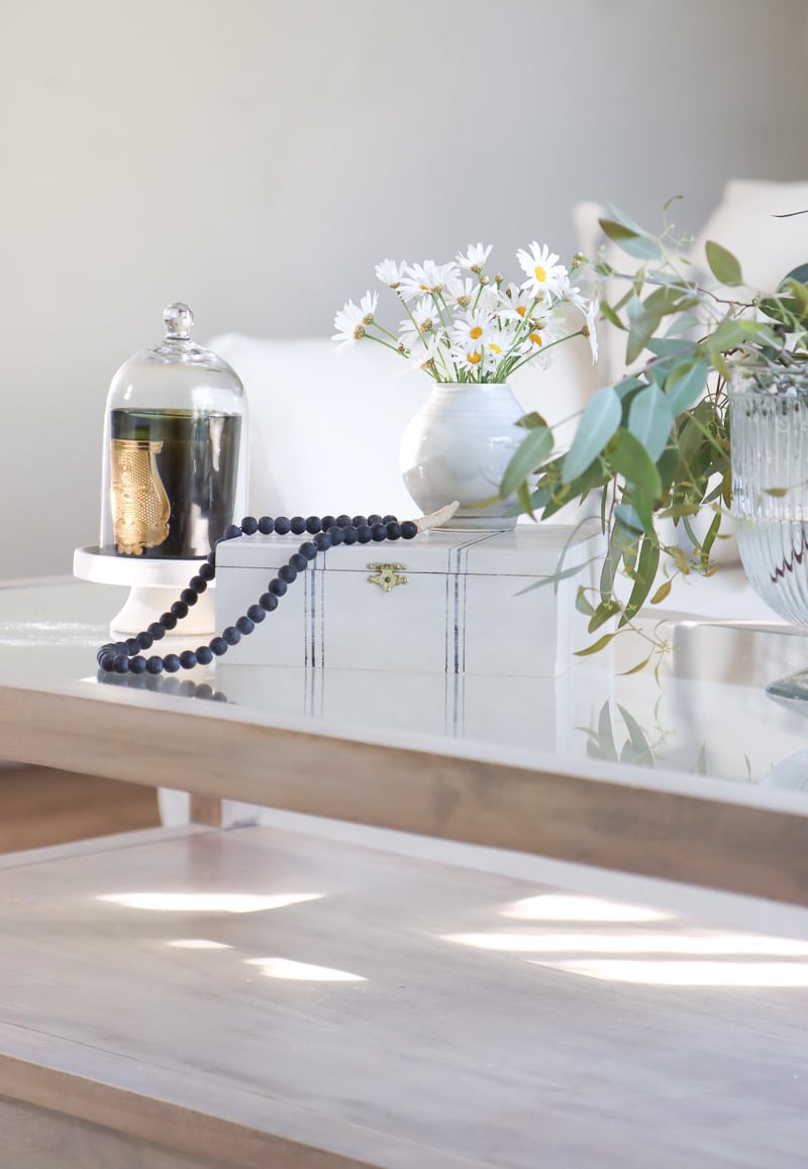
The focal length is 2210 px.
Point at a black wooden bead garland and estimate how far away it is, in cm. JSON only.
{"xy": [265, 605], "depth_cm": 153.4}
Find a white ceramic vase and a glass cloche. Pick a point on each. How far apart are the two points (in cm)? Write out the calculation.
White ceramic vase: at (464, 451), depth ≈ 164.8 cm
Glass cloche: at (173, 449), depth ≈ 171.4 cm
Difference in the image plane ≈ 22.3 cm
Depth difference = 171.4 - 164.8 = 6.6 cm
Distance = sqrt(difference in the image plane^2 + depth difference^2) = sqrt(22.3^2 + 6.6^2) = 23.3 cm
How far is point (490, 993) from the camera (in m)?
1.744
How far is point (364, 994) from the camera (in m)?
1.718
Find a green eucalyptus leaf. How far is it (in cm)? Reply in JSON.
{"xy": [593, 431], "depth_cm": 124.8}
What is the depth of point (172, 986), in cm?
173.7
